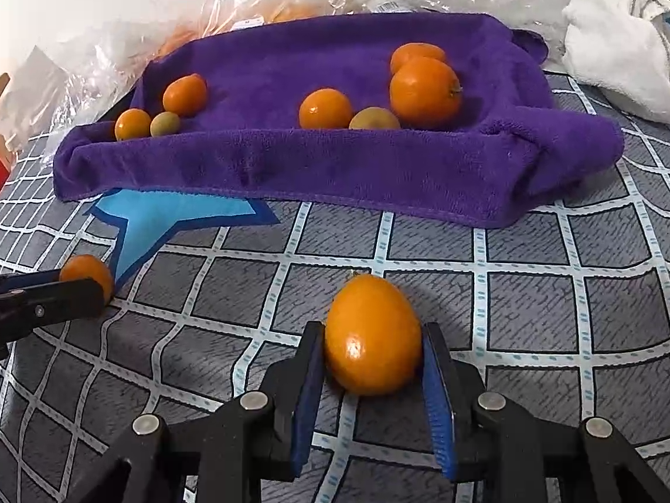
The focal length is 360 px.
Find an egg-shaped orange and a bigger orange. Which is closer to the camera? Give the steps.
Egg-shaped orange: at (187, 94), depth ~ 25.1 cm
Bigger orange: at (373, 327), depth ~ 10.5 cm
Compare the depths: 10.5 < 25.1
Answer: bigger orange
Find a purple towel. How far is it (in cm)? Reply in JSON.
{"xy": [513, 152], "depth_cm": 14.0}
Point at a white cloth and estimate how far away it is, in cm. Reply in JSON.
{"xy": [621, 44], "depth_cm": 18.0}
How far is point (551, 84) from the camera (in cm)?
23.2
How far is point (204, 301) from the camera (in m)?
0.151
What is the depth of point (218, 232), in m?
0.179
